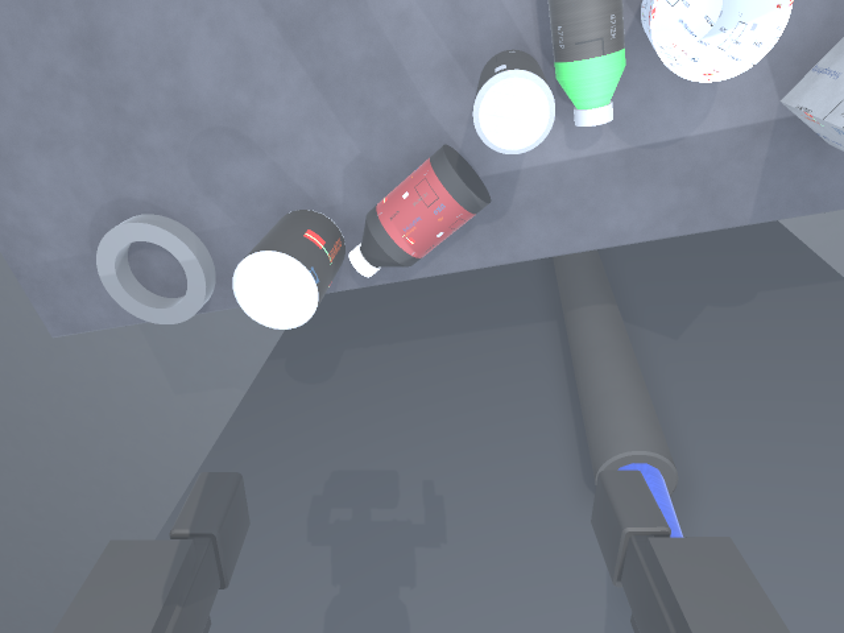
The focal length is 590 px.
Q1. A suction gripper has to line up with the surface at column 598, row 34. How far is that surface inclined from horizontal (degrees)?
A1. Roughly 10°.

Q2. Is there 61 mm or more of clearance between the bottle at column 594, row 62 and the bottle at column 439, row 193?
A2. Yes.

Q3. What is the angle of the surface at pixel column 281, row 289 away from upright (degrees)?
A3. Roughly 90°.

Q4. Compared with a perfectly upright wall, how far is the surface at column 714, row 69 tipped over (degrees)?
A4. Roughly 7°.

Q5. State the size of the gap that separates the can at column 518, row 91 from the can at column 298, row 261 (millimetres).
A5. Roughly 178 mm.

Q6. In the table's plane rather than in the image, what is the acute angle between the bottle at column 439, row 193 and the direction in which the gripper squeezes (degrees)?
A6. Roughly 42°.

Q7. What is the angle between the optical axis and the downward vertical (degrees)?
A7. Roughly 30°.

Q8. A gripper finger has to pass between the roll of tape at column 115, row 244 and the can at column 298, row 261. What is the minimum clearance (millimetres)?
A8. Roughly 71 mm.

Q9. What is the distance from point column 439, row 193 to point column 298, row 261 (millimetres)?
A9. Roughly 128 mm.

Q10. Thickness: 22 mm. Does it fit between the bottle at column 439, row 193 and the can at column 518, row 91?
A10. Yes.

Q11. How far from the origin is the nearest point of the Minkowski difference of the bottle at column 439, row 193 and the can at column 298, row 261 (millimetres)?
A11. Roughly 11 mm.

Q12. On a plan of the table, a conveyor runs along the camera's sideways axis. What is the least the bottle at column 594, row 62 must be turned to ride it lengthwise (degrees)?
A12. Roughly 78°.

